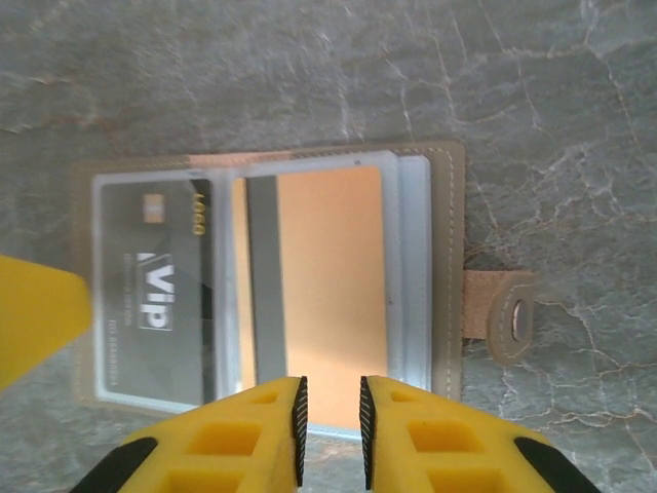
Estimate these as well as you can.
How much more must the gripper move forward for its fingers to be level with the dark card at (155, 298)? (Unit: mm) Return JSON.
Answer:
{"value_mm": 62}
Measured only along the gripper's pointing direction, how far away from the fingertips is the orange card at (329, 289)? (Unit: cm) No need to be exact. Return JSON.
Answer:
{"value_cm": 4}
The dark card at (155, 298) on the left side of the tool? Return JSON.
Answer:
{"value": true}
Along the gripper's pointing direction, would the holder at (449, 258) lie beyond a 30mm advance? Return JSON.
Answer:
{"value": true}
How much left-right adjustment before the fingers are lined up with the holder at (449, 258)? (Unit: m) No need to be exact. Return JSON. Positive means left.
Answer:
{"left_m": -0.04}
